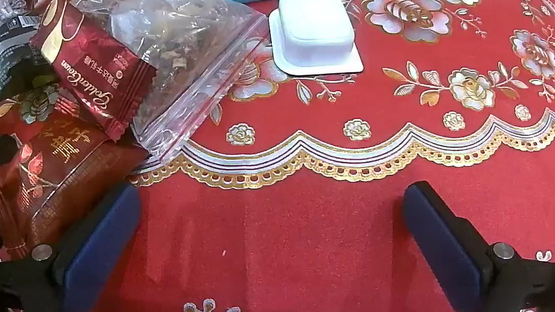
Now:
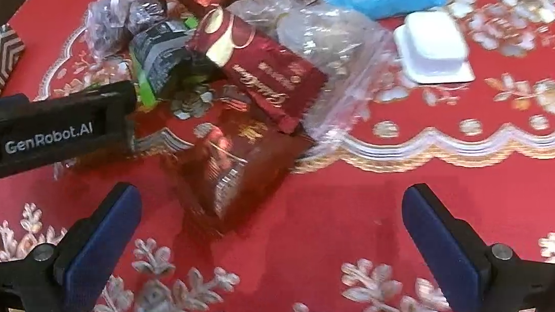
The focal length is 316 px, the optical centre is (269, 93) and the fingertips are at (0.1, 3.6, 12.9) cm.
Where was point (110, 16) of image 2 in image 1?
out of view
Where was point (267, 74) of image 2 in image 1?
[92, 70]
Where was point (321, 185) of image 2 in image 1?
[156, 205]
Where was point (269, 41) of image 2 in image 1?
[95, 30]
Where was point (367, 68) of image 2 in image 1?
[224, 59]
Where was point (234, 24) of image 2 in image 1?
[65, 13]
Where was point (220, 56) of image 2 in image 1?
[51, 51]
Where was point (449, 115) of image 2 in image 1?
[327, 114]
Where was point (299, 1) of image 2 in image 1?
out of view
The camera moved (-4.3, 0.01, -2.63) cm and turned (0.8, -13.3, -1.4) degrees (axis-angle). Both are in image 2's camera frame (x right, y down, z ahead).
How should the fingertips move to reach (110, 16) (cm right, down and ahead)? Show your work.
In image 1: out of view, so can't triangulate
Depth by eye ≈ 21.8 cm
Right of the camera ≈ -12.4 cm
Down from the camera ≈ -6.0 cm
From the fingertips = (right, down, depth) - fingertips = (-12.4, -6.0, 21.8) - (0.1, 3.6, 12.9) = (-12.5, -9.6, 8.9) cm
Between the fingers? no
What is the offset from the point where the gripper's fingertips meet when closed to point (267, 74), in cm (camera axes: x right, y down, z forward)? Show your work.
In image 1: (92, 70)
Lens distortion: too large to triangulate
Depth by eye ≈ 15.4 cm
Right of the camera = (x - centre x) * depth / focal length = (267 - 269) * 15.4 / 316 = -0.1 cm
Down from the camera = (y - centre y) * depth / focal length = (74 - 93) * 15.4 / 316 = -0.9 cm
From the fingertips = (right, down, depth) - fingertips = (-0.1, -0.9, 15.4) - (0.1, 3.6, 12.9) = (-0.2, -4.5, 2.5) cm
Between the fingers? no
